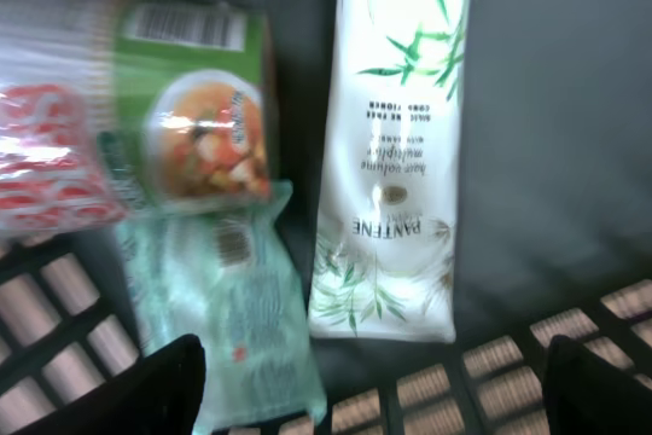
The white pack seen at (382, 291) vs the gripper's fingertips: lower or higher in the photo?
The white pack seen at (382, 291) is higher in the photo.
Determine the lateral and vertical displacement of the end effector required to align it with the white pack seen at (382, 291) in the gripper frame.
The sideways and vertical offset from the gripper's axis to the white pack seen at (382, 291) is 0.7 centimetres to the right and 4.2 centimetres down.
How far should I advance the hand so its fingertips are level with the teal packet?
7.0 centimetres.
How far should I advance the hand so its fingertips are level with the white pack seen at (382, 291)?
8.3 centimetres.
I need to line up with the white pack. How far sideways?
Roughly 0.7 centimetres to the right for the white pack.
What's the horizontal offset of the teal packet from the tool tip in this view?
6.7 centimetres to the left to line up with the teal packet.
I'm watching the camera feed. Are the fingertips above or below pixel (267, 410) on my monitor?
In the 2D image, the fingertips are above pixel (267, 410).
